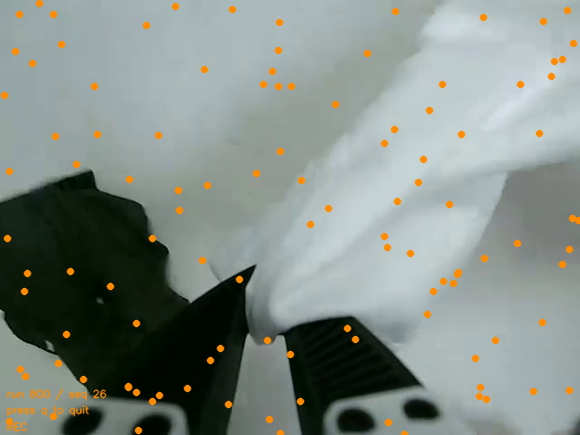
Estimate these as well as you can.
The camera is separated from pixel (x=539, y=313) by 10.1 inches.
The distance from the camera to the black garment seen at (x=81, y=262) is 11.3 inches.
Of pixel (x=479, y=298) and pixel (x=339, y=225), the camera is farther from pixel (x=479, y=298).
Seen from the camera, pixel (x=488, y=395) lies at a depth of 10.6 inches.
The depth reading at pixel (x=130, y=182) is 13.0 inches.
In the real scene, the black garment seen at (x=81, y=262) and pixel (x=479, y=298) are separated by 10.6 inches, point to point.
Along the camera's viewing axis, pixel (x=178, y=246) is 12.6 inches out.
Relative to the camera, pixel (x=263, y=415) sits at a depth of 12.3 inches.
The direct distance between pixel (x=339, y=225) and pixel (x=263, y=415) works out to 9.5 inches.
